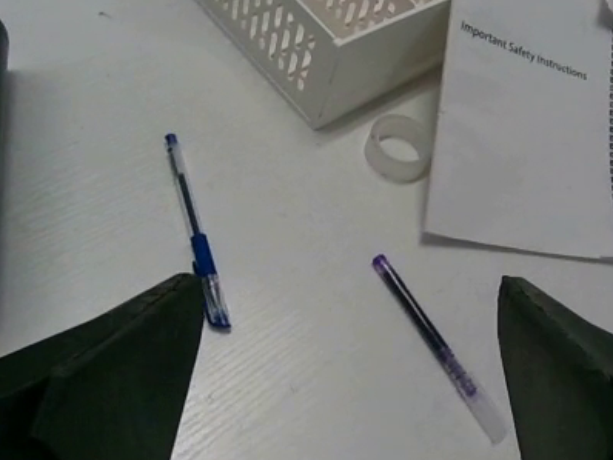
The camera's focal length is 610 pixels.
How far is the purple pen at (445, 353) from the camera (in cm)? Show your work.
True span ≈ 14.3 cm
Opposite edges: (378, 255), (502, 437)
Span in the image = √((502 - 378)² + (437 - 255)²) = 220 px
Distance from the camera = focal length · true span / span in the image = 610 · 14.3 / 220 = 39.6 cm
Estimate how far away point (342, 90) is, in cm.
44.9
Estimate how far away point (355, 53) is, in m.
0.42
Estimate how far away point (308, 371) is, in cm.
37.2
